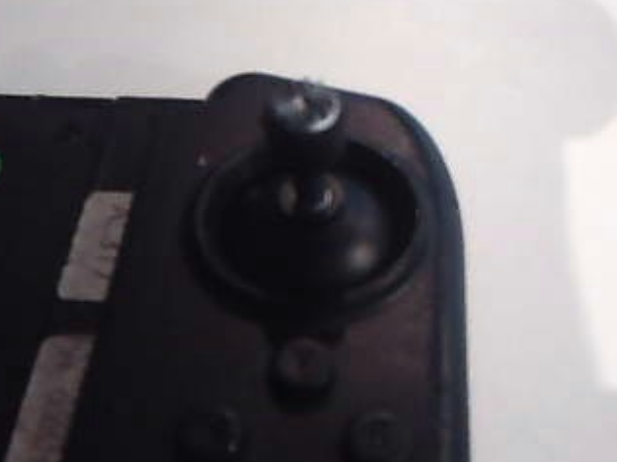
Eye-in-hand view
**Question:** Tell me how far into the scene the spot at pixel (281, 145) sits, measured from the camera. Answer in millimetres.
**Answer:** 103 mm

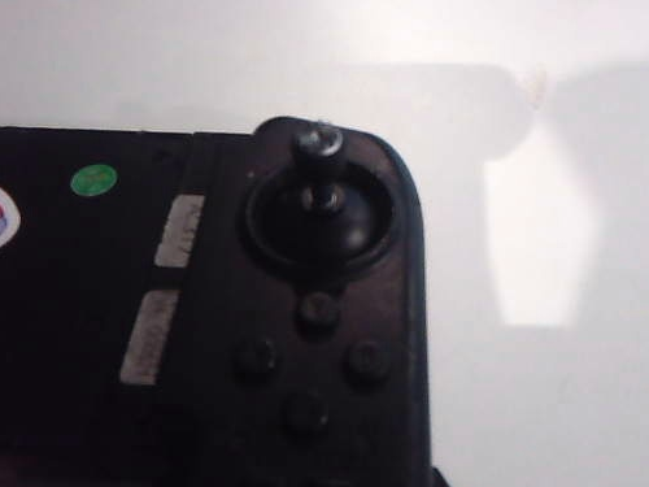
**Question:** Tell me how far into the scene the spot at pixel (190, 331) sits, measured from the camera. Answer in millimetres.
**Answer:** 100 mm

